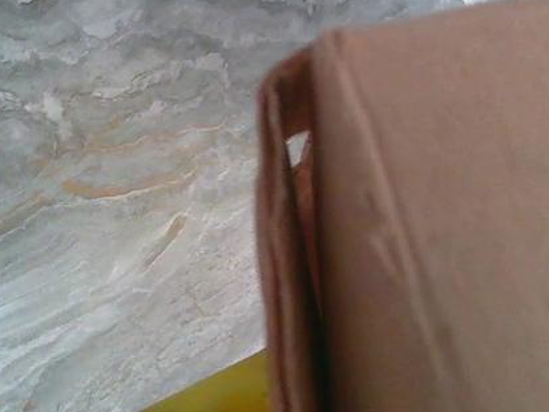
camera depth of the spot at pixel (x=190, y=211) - 0.22m
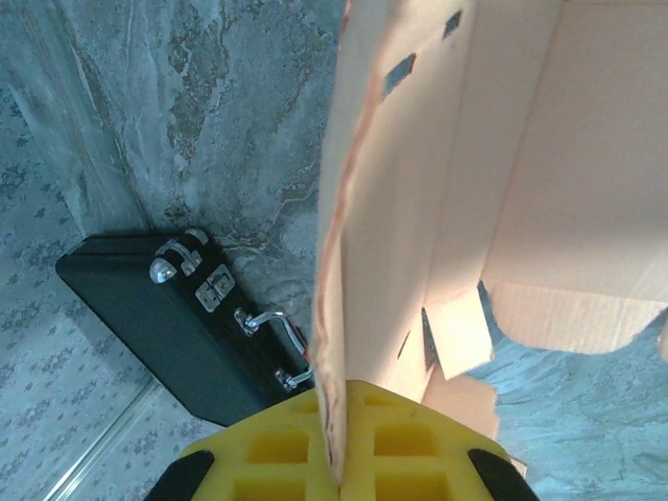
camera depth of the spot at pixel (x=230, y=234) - 0.37m
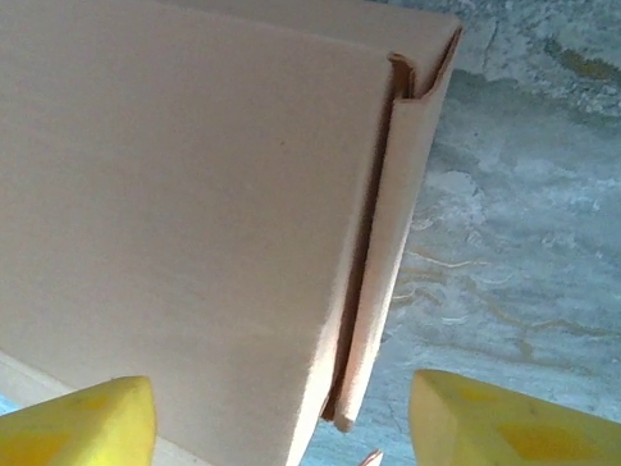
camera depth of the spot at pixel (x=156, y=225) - 0.10m
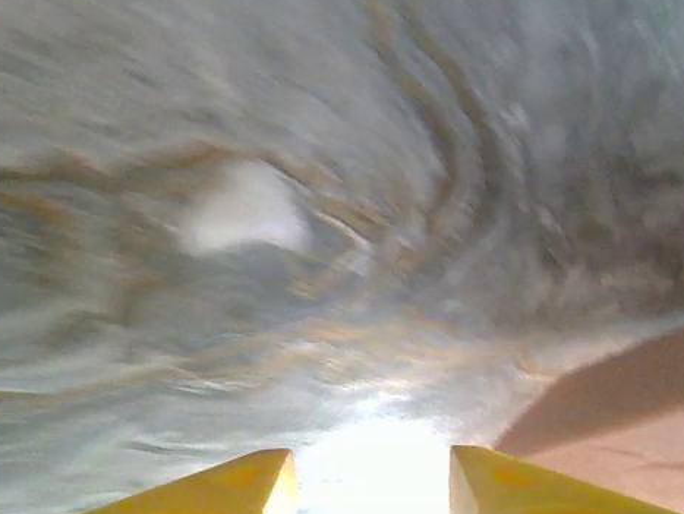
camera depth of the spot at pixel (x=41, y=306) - 0.09m
